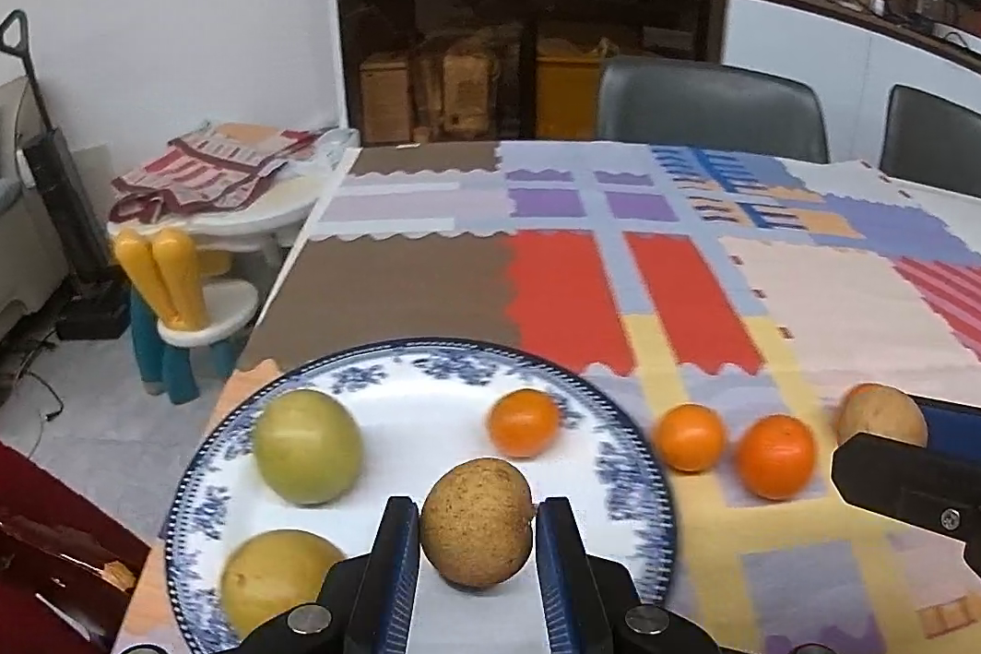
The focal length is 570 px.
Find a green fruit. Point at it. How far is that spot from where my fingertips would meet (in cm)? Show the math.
Where the fingertips would meet: at (475, 518), depth ≈ 13.1 cm
Green fruit: at (306, 446), depth ≈ 22.0 cm
Ahead = object depth - fingertip depth = 22.0 - 13.1 = 8.9 cm
Right of the fingertips ≈ -6.8 cm
Down from the fingertips ≈ -0.4 cm
Straight-line distance = sqrt(ahead^2 + right^2 + down^2) = sqrt(8.9^2 + (-6.8)^2 + (-0.4)^2) = 11.2 cm
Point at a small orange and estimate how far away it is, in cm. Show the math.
Pixel: (523, 423)
Edge pixels: (494, 446), (554, 400)
Apparent size = sqrt((554 - 494)^2 + (446 - 400)^2) = 76 px
Actual size ≈ 3.4 cm
Distance from the camera = focal length * actual size / apparent size = 570 * 3.4 / 76 = 25.5 cm
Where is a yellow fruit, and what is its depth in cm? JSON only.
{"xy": [277, 578], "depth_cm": 16.3}
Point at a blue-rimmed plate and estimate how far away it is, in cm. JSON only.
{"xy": [632, 472], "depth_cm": 24.1}
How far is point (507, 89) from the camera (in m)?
1.248
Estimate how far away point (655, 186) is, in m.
0.531
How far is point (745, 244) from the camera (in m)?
0.438
